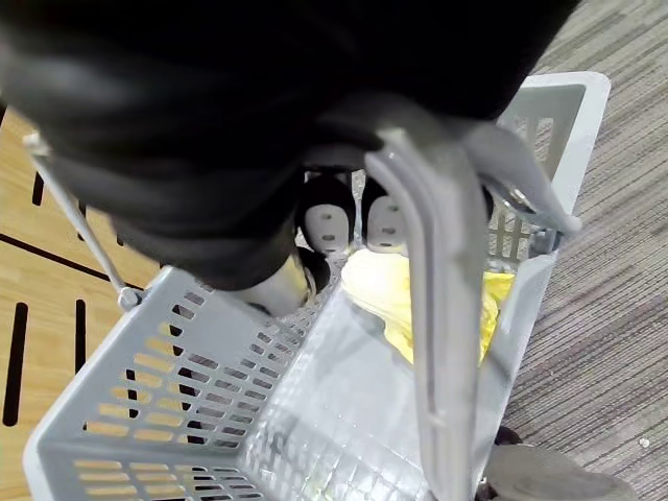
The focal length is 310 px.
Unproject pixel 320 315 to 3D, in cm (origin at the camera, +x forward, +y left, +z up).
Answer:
(38.4, 0.6, -6.4)

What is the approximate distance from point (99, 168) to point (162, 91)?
0.061 feet

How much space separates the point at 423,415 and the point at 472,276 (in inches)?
1.77

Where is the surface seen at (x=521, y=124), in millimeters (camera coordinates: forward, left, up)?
(221, -138, 97)

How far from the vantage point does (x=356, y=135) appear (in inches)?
2.26

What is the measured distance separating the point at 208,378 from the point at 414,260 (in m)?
0.287

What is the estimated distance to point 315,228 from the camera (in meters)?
0.100

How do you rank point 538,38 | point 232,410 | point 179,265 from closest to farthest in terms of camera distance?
point 538,38 < point 179,265 < point 232,410

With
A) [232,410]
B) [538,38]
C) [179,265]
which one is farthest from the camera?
[232,410]

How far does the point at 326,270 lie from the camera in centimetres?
12.2

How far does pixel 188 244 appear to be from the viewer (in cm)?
6.7

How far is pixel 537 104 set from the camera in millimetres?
204

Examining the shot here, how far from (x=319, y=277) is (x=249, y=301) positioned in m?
0.032

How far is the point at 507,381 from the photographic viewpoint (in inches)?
5.25

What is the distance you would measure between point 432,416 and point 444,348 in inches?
0.97

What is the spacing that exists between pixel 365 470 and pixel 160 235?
321mm

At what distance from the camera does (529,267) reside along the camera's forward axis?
150mm

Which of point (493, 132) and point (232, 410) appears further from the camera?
point (232, 410)

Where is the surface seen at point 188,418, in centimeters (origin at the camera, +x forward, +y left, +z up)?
(29.1, 12.6, -14.3)

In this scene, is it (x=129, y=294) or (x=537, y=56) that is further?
(x=129, y=294)

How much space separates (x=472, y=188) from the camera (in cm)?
5.8

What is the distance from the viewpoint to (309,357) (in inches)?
14.60

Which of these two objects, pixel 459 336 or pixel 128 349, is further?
pixel 128 349
